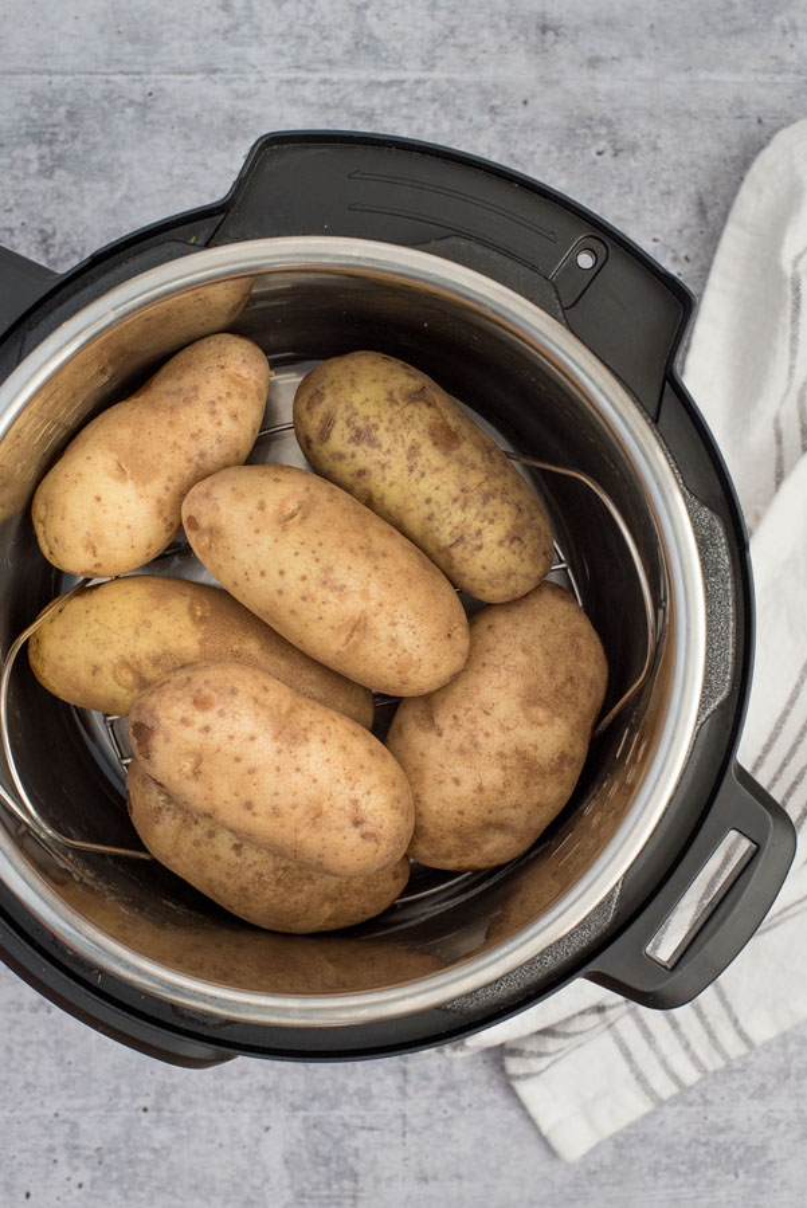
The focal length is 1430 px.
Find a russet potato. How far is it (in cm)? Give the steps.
Pixel: (168, 639)
Edges: (36, 631), (369, 693)
Apparent size = sqrt((369 - 36)^2 + (693 - 631)^2) = 339 px
True size ≈ 11.3 cm
Depth = focal length * true size / apparent size = 1430 * 11.3 / 339 = 47.7 cm
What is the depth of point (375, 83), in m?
0.604
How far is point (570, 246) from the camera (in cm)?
46.2
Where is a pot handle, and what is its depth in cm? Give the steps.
Pixel: (716, 914)
Edges: (633, 1000), (775, 801)
Apparent size = sqrt((775 - 633)^2 + (1000 - 801)^2) = 244 px
True size ≈ 7.9 cm
Depth = focal length * true size / apparent size = 1430 * 7.9 / 244 = 46.3 cm
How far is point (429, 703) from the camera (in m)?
0.491
